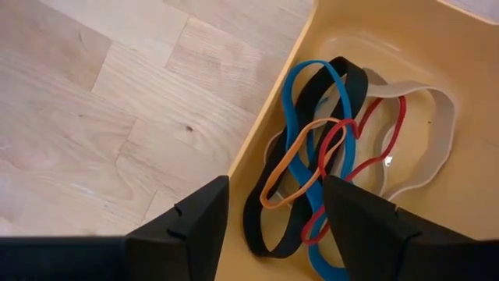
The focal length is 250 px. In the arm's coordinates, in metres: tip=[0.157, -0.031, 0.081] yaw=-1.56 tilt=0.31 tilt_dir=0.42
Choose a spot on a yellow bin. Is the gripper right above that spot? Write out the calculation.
Yellow bin: pixel (423, 41)
Where the gripper would land: (278, 163)
Offset right in the image ≈ 0.093 m
Offset up in the image ≈ 0.080 m
Image right, in the arm's axes = (cos(yaw), sin(yaw)) = (cos(-1.56), sin(-1.56)) = (0.011, -1.000)
Image up, in the arm's axes = (-sin(yaw), cos(yaw)) = (1.000, 0.011)
Move = offset right * image right + offset up * image up = 0.093 * (0.011, -1.000) + 0.080 * (1.000, 0.011) = (0.081, -0.092) m
Target = tip + move = (0.157, -0.031) + (0.081, -0.092) = (0.238, -0.123) m
Distance to move = sqrt(0.081^2 + (-0.092)^2) = 0.123 m
Lined up (within 0.02 m)? 0.123 >= 0.02, so no
